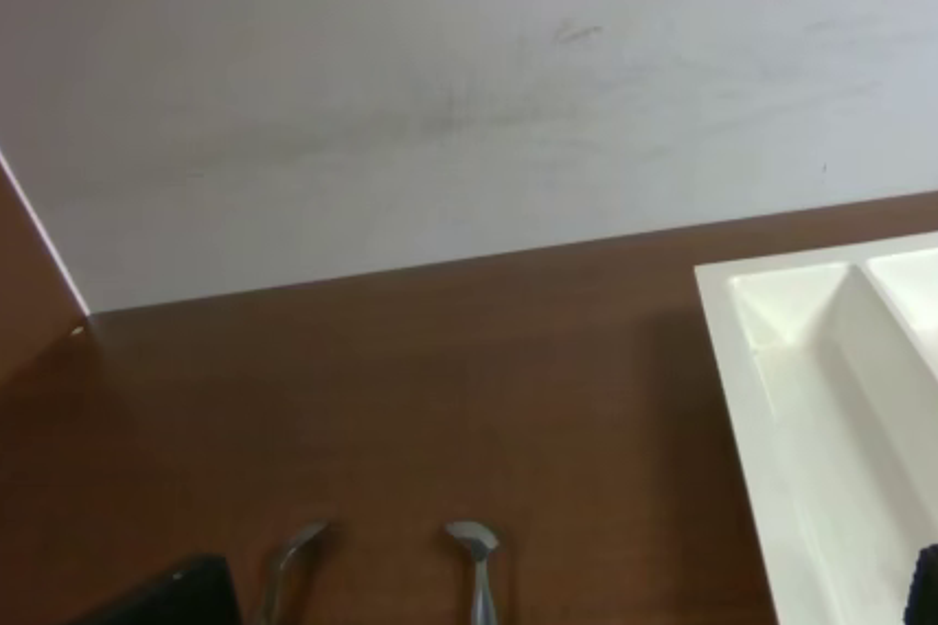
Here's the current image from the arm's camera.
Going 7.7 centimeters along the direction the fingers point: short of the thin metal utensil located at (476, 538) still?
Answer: Yes.
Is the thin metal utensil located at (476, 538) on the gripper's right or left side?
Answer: Left.
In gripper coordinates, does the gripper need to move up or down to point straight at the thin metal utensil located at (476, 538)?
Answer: Down.
